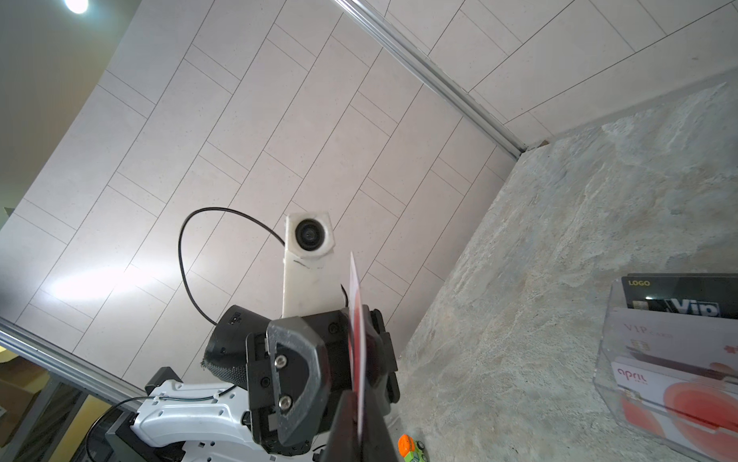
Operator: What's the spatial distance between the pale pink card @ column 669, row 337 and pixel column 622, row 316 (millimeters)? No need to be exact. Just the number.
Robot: 33
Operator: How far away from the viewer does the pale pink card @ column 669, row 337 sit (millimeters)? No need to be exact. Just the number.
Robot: 229
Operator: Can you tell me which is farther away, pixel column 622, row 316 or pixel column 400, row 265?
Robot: pixel column 400, row 265
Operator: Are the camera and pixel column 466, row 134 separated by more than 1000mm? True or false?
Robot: false
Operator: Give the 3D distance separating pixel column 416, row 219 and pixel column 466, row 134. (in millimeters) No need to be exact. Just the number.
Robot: 252
